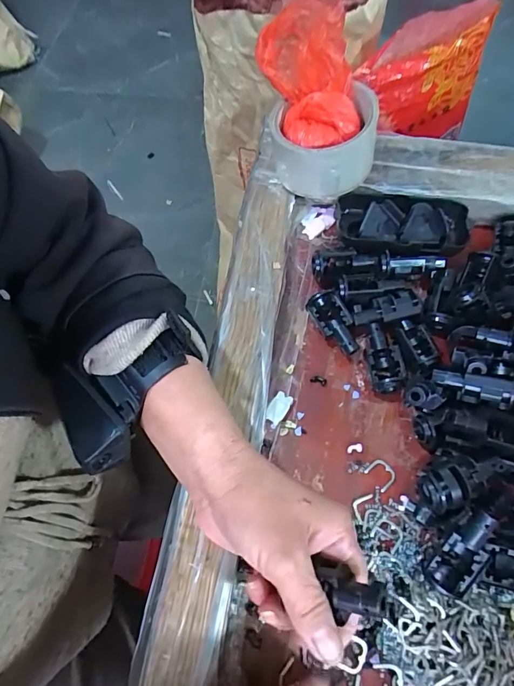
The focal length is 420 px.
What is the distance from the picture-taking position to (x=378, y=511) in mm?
279

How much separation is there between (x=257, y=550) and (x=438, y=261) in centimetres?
26.7

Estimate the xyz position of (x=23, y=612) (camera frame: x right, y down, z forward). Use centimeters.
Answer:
(-14.3, 16.6, 25.5)

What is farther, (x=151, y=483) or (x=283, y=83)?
(x=151, y=483)

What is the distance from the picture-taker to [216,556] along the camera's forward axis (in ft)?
0.843

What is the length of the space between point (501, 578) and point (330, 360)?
0.176 meters

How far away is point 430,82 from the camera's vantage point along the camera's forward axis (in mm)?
611

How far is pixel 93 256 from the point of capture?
0.828 feet

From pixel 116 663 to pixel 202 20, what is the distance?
82.2 cm

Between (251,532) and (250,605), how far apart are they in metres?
0.094

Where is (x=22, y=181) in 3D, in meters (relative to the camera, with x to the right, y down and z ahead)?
(-0.126, -0.087, 0.223)

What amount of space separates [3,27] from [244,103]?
1630mm

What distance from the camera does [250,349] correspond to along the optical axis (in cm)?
31.3

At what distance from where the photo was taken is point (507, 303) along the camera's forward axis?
31.2cm

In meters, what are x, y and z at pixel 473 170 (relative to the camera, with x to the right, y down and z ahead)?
(0.192, -0.153, 0.368)

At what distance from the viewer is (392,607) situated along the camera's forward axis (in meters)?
0.255

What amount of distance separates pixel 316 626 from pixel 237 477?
0.076 meters

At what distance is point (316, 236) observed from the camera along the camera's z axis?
0.371 meters

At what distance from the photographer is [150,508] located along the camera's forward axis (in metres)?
0.397

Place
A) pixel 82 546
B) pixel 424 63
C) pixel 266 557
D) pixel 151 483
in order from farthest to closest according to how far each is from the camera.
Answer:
pixel 424 63
pixel 151 483
pixel 82 546
pixel 266 557

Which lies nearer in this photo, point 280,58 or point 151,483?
point 280,58

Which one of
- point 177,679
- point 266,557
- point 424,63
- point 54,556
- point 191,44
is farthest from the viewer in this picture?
point 191,44

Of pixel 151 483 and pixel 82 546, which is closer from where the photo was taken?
pixel 82 546
